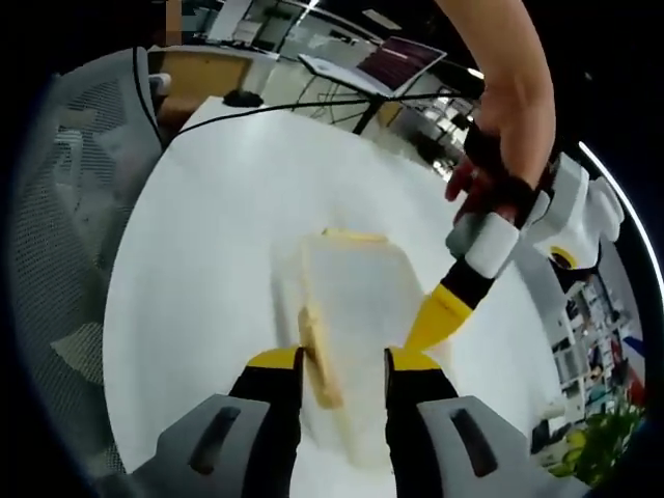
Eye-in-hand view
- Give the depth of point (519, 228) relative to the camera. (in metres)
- 0.094 metres
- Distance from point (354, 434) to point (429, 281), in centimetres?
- 24.5 centimetres
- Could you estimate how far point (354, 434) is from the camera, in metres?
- 0.142 metres
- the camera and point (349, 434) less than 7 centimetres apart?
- No
